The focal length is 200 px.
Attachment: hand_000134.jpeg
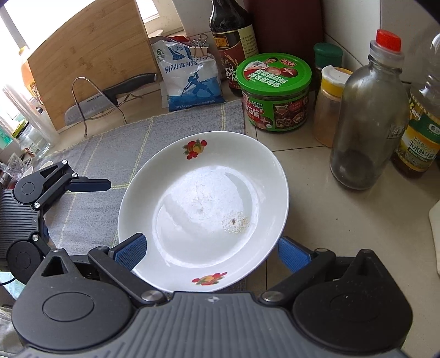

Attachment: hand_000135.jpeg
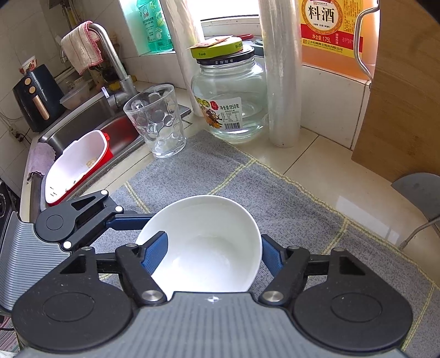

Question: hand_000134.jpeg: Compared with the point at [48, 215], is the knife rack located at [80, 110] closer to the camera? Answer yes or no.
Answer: no

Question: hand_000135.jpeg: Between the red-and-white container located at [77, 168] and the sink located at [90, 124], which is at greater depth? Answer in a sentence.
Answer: Given the red-and-white container located at [77, 168] and the sink located at [90, 124], the farther one from the lens is the sink.

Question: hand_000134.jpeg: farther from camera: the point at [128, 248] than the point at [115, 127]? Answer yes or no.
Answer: no

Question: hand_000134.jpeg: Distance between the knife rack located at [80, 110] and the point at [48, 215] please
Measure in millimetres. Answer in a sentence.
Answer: The knife rack located at [80, 110] and the point at [48, 215] are 263 millimeters apart.

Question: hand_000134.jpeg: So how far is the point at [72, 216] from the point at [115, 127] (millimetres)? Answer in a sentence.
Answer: As the crow flies, the point at [72, 216] to the point at [115, 127] is 225 millimeters.

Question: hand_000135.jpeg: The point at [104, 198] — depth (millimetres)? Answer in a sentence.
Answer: Along the camera's viewing axis, the point at [104, 198] is 186 millimeters out.

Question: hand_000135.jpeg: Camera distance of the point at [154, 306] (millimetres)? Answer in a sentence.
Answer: The image puts the point at [154, 306] at a depth of 51 millimeters.

